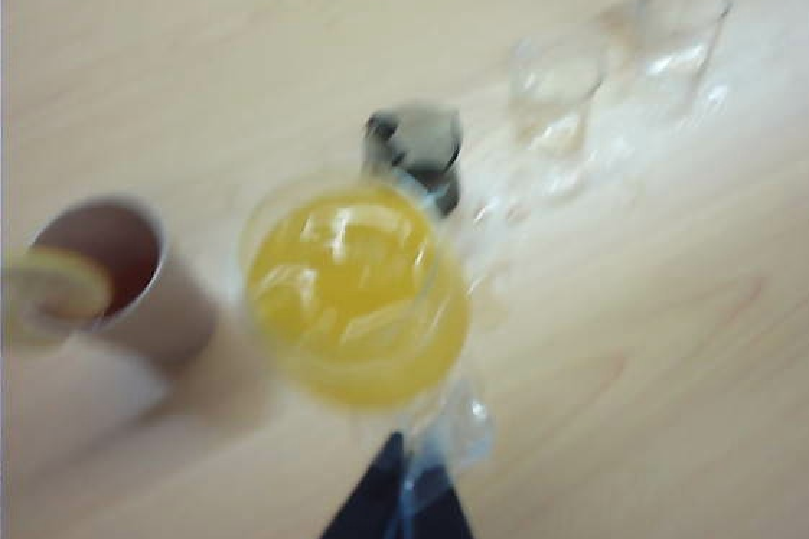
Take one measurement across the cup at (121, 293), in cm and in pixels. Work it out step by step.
True size ≈ 7.0 cm
Edge pixels: (108, 341), (145, 205)
Size in the image = √((145 − 108)² + (341 − 205)²) = 141 px
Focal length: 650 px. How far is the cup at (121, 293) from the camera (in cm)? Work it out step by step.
Depth = focal length × true size / size in the image = 650 × 7.0 / 141 = 32.3 cm
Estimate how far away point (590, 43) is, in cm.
50.7
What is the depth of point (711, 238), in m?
0.418
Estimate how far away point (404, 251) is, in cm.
22.1
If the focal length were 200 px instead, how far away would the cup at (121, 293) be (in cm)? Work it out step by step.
Depth = focal length × true size / size in the image = 200 × 7.0 / 141 = 9.9 cm
